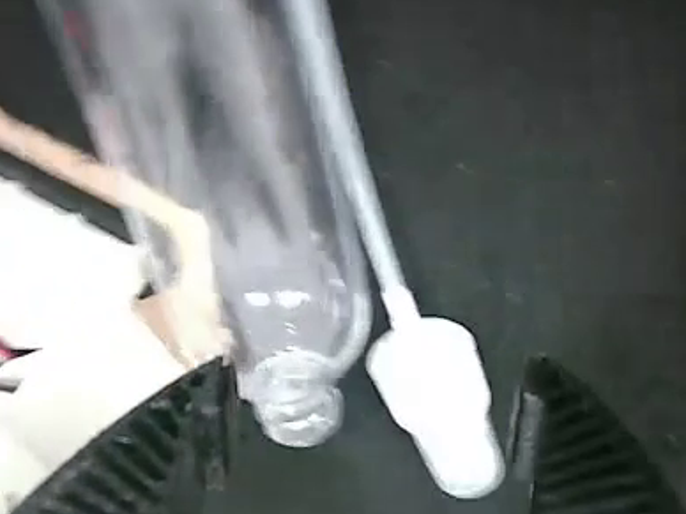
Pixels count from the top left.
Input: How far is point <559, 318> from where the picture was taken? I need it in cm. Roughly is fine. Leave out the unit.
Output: 18
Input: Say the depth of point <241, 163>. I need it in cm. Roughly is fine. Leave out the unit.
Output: 17
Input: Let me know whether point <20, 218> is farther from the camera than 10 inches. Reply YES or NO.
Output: NO
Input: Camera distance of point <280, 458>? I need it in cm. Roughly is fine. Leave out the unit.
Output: 22
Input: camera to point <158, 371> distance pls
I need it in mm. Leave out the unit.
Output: 204
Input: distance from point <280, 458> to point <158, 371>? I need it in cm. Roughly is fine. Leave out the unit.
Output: 4
